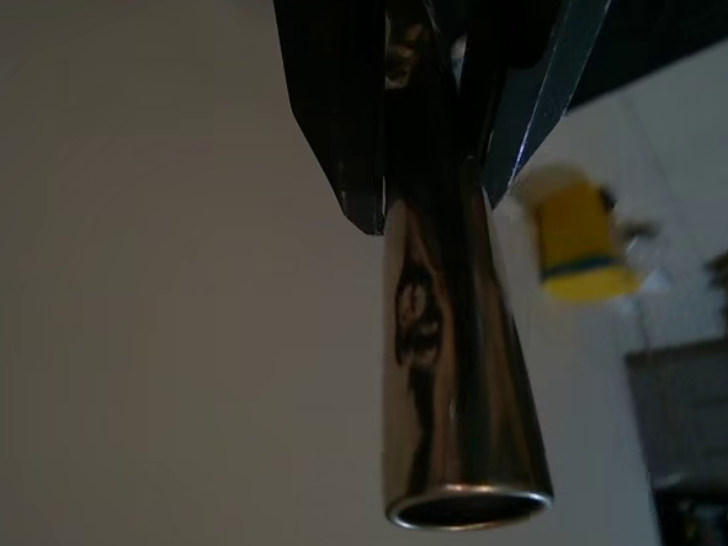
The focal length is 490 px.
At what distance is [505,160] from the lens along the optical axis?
8.1 centimetres

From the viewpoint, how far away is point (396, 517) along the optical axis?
0.071 metres

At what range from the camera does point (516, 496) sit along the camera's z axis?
65 mm

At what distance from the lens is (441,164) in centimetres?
7.3

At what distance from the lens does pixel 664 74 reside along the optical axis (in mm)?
902

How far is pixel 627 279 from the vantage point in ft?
3.541

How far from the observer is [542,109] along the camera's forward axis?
73 millimetres

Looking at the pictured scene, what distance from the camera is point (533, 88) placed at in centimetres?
6.9
